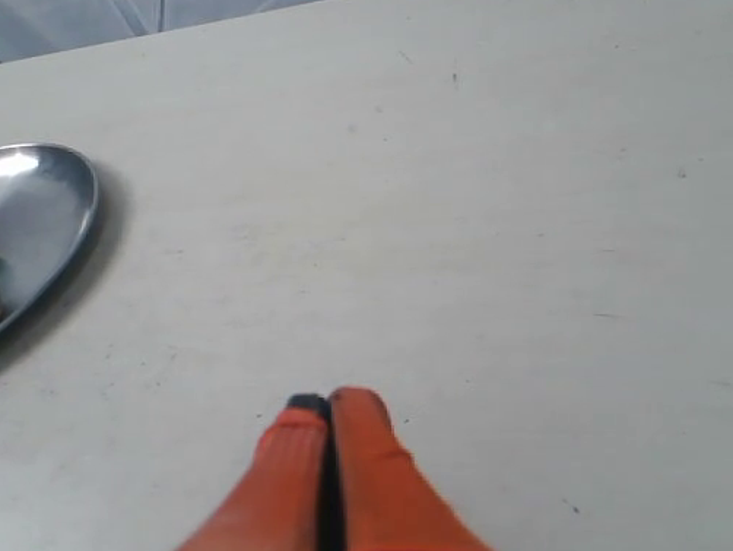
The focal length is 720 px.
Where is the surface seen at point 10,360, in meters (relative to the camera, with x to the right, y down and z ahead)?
(-0.206, 0.049, 0.413)

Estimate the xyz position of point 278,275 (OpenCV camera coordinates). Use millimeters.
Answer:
(-50, 0, 407)

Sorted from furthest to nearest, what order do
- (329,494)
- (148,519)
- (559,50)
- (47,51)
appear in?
(47,51), (559,50), (148,519), (329,494)

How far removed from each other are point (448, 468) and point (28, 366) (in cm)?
25.2

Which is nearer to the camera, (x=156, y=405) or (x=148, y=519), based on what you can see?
(x=148, y=519)

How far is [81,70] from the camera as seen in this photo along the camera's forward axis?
700 mm

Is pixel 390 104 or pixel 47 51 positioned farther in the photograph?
pixel 47 51

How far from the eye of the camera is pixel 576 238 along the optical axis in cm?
36.9

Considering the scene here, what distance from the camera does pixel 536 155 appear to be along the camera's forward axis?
1.391 ft

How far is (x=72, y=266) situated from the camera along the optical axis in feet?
1.498

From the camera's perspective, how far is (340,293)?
384 millimetres

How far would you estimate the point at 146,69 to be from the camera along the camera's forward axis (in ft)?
2.167

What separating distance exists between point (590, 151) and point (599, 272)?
0.096m

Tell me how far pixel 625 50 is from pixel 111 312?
0.366 m

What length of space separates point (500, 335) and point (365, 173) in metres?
0.162

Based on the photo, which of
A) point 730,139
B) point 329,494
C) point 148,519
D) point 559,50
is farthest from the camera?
point 559,50

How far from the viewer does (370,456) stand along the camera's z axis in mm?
94

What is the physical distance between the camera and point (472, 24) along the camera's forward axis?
0.559m

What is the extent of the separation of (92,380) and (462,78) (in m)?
0.314

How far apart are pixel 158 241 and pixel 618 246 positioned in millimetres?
277

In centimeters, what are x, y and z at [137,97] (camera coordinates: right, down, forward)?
(-20.1, -15.7, 62.4)

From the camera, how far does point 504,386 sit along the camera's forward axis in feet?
1.041

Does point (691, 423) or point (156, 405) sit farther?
point (156, 405)
